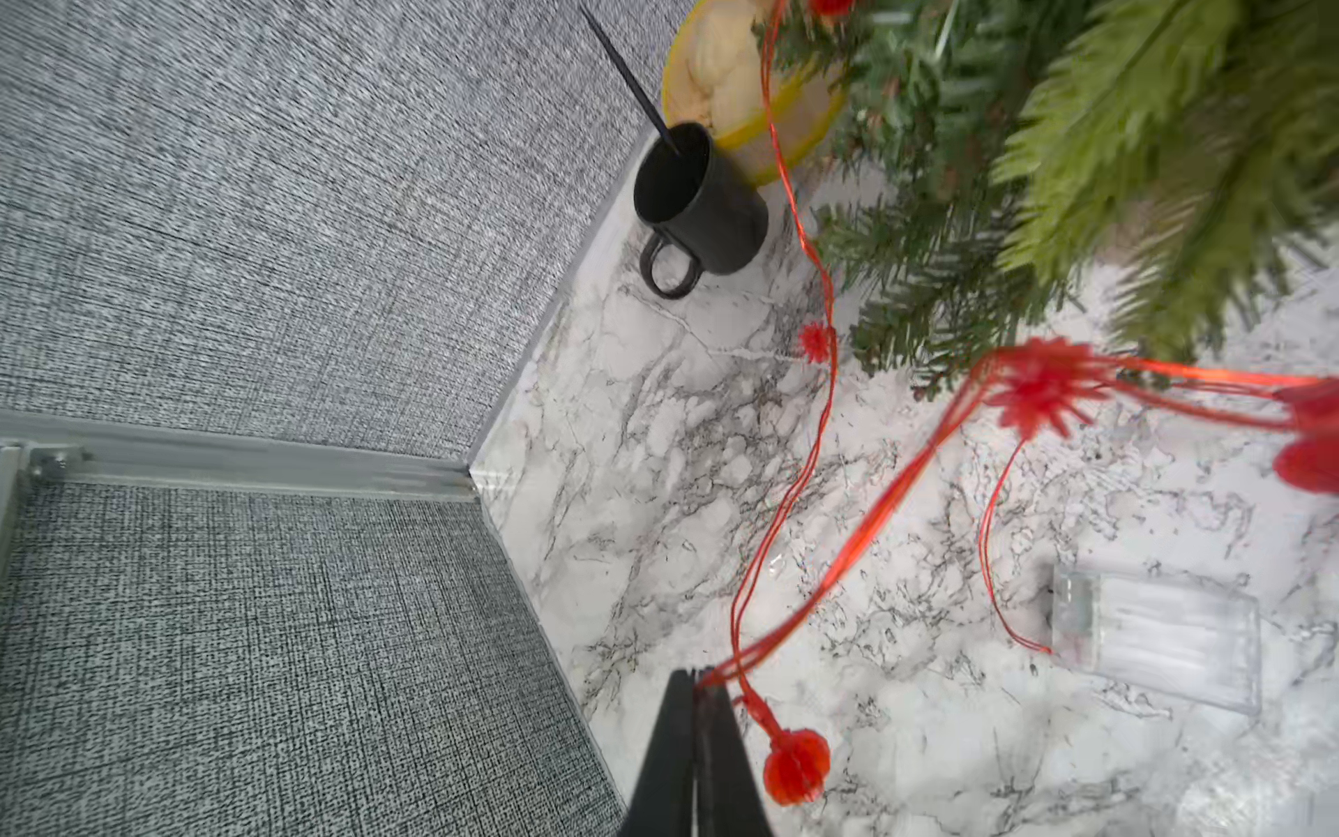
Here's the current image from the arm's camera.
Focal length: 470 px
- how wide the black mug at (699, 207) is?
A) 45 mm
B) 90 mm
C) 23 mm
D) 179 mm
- B)
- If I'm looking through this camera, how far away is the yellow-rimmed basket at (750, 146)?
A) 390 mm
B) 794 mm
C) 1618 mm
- A)
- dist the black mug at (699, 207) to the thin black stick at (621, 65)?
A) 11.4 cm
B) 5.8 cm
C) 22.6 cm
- A)
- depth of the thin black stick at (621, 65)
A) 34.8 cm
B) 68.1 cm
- A)
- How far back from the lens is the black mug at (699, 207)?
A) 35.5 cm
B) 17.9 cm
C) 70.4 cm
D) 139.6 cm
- A)
